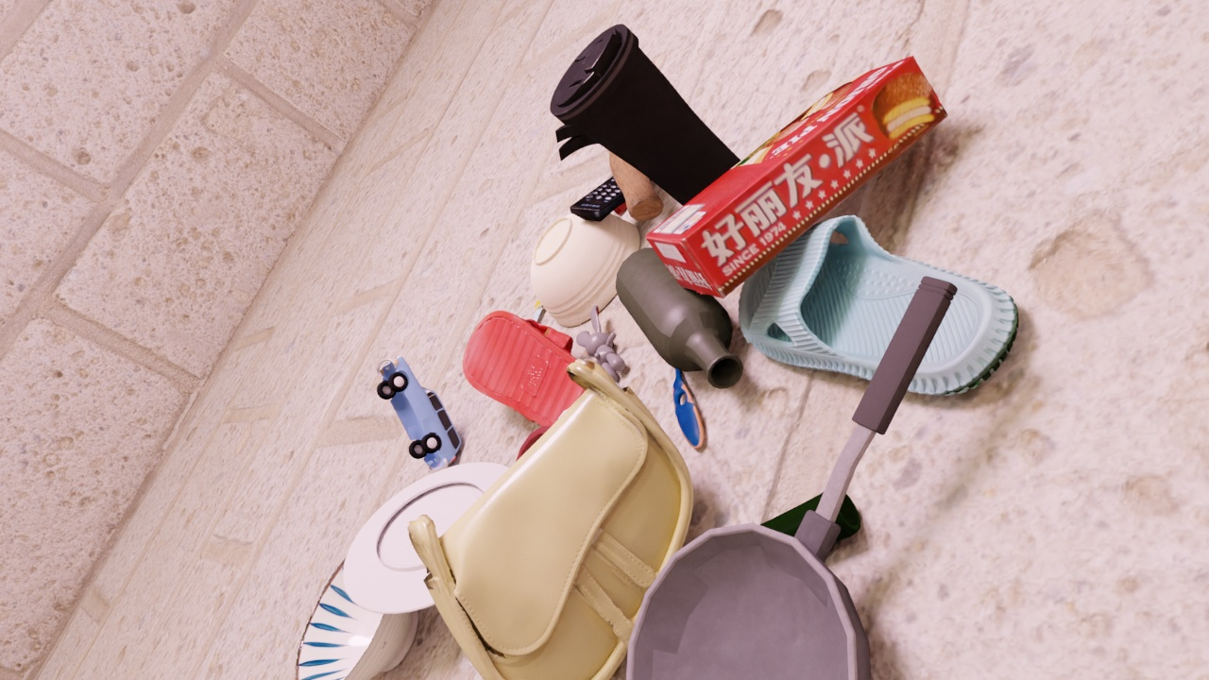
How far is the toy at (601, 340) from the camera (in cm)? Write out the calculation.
Edges: (590, 312), (628, 372)
True size parallel to the image plane ≈ 7.5 cm
Size in the image = √((628 − 590)² + (372 − 312)²) = 71 px
Focal length ≈ 870 px
Distance from the camera = focal length × true size ÷ size in the image = 870 × 7.5 ÷ 71 = 91.9 cm
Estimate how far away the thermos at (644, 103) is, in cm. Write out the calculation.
Edges: (572, 62), (688, 202)
True size parallel to the image plane ≈ 18.0 cm
Size in the image = √((688 − 572)² + (202 − 62)²) = 182 px
Distance from the camera = focal length × true size ÷ size in the image = 870 × 18.0 ÷ 182 = 86.0 cm
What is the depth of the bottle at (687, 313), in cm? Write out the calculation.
Edges: (623, 261), (740, 379)
True size parallel to the image plane ≈ 15.1 cm
Size in the image = √((740 − 623)² + (379 − 261)²) = 166 px
Distance from the camera = focal length × true size ÷ size in the image = 870 × 15.1 ÷ 166 = 79.1 cm
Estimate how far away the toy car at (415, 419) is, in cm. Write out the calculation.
Edges: (389, 360), (447, 466)
True size parallel to the image plane ≈ 15.0 cm
Size in the image = √((447 − 389)² + (466 − 360)²) = 121 px
Distance from the camera = focal length × true size ÷ size in the image = 870 × 15.0 ÷ 121 = 107.9 cm
